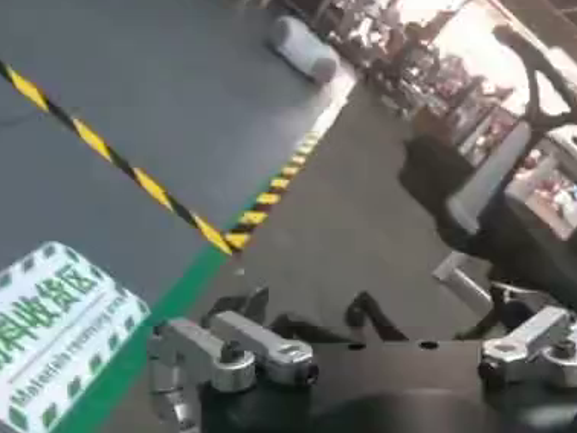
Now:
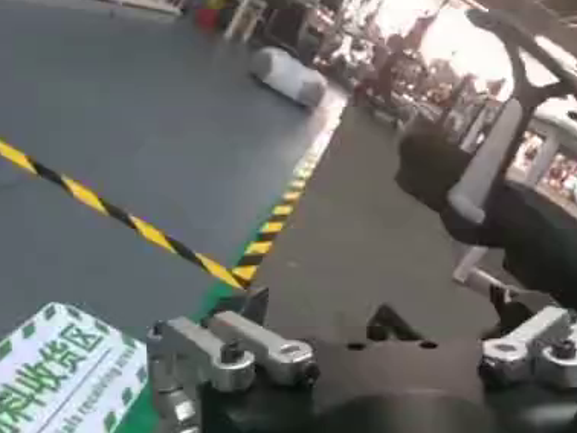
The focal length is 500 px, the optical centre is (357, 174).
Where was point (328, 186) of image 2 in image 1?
[328, 167]
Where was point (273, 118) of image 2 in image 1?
[282, 88]
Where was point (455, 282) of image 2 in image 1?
[435, 280]
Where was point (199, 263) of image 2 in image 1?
[194, 223]
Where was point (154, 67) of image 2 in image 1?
[173, 19]
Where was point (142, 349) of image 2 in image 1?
[132, 300]
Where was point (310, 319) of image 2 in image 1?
[292, 294]
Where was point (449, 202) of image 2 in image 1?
[446, 207]
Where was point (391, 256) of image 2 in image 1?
[377, 244]
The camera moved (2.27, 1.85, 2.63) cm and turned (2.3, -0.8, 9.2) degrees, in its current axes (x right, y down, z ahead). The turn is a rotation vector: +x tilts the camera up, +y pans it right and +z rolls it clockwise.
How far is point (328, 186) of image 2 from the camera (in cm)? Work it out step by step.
Same point in image 1: (328, 167)
Lens distortion: small
Corrected for the turn = (328, 167) rotated by (-2.3, 0.8, -9.2) degrees = (336, 191)
Parallax in x = 336 − 328 = 8 px, too small to triangulate
Estimated depth ≈ 226.6 cm
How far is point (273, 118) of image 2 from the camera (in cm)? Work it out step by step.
Same point in image 1: (282, 88)
Lens distortion: small
Corrected for the turn = (282, 88) rotated by (-2.3, 0.8, -9.2) degrees = (278, 121)
Parallax in x = 278 − 273 = 5 px, too small to triangulate
Estimated depth ≈ 280.4 cm
